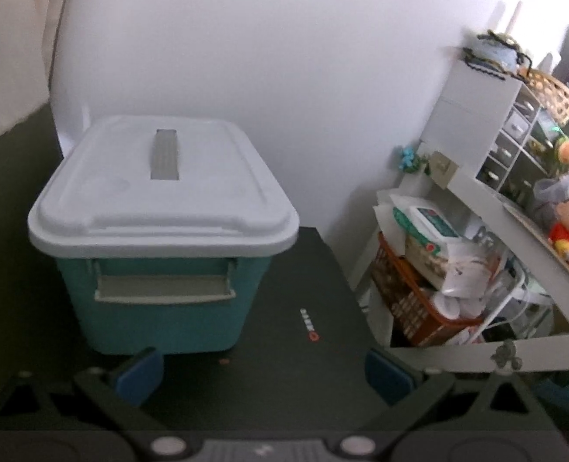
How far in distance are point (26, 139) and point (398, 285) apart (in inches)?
21.47

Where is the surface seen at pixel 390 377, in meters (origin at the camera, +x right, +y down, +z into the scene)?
(0.041, 0.054, 0.107)

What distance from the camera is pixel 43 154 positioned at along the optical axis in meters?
0.289

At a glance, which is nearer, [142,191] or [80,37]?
[142,191]

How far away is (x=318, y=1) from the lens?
0.379 meters

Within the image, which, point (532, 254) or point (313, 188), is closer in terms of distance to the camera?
point (532, 254)

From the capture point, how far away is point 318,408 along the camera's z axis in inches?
9.99

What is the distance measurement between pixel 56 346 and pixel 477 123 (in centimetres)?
64.1

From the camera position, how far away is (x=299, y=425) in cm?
23.4

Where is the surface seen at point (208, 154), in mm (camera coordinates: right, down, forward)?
(-66, -69, 273)

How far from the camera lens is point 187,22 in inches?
13.71

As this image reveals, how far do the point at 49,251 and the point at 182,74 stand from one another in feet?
1.061

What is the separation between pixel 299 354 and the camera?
11.96 inches

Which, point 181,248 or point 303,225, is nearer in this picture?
point 181,248

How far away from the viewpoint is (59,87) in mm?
329

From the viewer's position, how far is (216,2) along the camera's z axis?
0.343 meters

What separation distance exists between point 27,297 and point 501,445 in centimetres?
31.8

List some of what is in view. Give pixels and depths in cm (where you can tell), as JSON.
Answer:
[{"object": "pale grey lid", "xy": [162, 185], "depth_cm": 21.1}, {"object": "teal storage bin", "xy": [162, 290]}, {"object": "black desk mat", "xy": [310, 298], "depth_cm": 38.5}]
